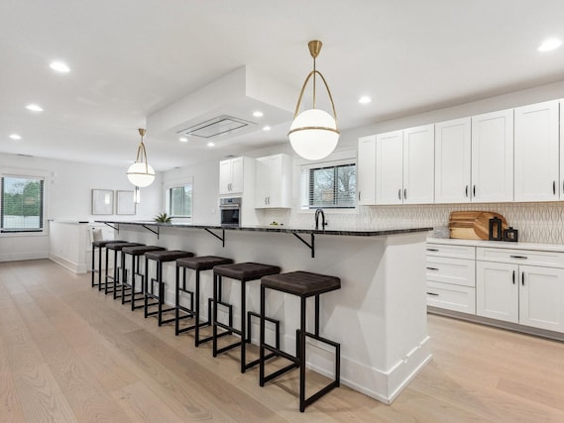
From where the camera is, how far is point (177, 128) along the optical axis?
400 centimetres

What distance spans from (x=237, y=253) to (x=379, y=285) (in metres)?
1.45

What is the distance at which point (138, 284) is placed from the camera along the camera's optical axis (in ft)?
14.8

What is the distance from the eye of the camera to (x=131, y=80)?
130 inches

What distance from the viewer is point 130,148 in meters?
6.50

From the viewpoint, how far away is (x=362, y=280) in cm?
202

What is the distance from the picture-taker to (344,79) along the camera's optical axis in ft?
10.4

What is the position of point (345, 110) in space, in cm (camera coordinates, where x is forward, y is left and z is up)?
(408, -85, 135)

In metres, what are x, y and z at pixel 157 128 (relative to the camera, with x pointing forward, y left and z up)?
(4.28, 1.70, 1.14)

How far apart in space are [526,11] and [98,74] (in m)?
3.70

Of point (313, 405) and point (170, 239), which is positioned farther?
point (170, 239)

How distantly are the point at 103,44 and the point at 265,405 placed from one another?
9.83ft

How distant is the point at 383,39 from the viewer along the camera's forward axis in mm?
2447

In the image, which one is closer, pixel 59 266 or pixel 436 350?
pixel 436 350

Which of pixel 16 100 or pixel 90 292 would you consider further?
pixel 90 292

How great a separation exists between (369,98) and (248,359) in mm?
3102

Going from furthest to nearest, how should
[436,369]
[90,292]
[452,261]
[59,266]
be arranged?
1. [59,266]
2. [90,292]
3. [452,261]
4. [436,369]

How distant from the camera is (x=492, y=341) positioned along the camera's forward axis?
9.17ft

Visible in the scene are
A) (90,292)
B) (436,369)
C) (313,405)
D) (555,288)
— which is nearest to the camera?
(313,405)

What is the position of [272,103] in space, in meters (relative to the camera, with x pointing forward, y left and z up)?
(3.16, 0.10, 1.11)

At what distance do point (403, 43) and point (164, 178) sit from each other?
349 inches

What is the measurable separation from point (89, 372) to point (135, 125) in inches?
148

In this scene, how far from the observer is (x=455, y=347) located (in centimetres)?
267
